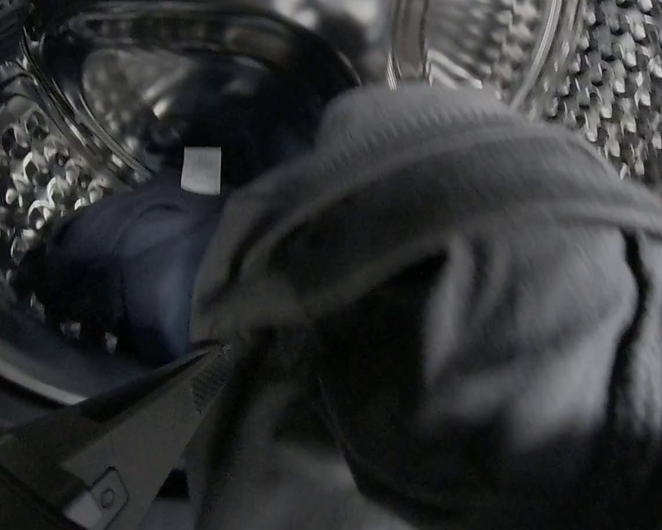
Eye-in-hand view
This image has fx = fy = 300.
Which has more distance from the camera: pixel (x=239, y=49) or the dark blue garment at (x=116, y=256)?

Pixel (x=239, y=49)

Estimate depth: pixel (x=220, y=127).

27.2 centimetres

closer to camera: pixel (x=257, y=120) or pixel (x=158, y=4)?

Pixel (x=158, y=4)

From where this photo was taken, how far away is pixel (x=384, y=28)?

17.7 centimetres

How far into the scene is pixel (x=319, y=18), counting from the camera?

16.8 centimetres

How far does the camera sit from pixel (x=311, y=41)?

18.1 centimetres

